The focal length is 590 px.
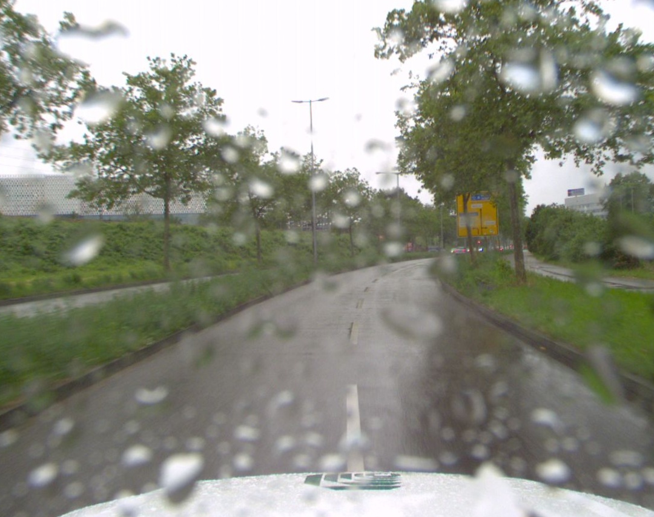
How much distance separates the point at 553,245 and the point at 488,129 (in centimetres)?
3260

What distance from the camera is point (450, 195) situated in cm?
3324

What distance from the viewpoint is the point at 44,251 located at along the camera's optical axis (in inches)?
2007

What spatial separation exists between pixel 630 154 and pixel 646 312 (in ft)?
22.7

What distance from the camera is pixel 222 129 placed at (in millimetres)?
35601

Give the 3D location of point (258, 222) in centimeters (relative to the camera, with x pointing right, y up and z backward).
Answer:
(-590, 312, -5175)

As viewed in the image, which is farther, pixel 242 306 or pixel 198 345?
pixel 242 306

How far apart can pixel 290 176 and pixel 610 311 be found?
39450 millimetres

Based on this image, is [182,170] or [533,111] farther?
[182,170]

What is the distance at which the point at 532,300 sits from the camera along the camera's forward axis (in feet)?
42.6

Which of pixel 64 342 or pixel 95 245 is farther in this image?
pixel 95 245

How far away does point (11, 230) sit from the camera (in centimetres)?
5073

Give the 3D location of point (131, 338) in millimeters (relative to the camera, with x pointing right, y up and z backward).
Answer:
(-2793, -1124, -8549)

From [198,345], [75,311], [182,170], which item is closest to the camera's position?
[75,311]

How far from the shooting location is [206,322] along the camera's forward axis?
12021 mm

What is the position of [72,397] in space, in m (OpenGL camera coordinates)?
(-2.69, -1.45, -6.36)

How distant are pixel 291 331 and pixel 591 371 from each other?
5463mm

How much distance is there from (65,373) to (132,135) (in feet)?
92.0

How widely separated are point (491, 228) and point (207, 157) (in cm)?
1992

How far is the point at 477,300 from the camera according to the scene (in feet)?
51.1

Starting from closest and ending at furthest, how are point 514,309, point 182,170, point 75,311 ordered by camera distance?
point 75,311, point 514,309, point 182,170

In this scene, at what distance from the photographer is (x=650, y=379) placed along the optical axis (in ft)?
19.7

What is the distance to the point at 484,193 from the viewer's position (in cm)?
4089
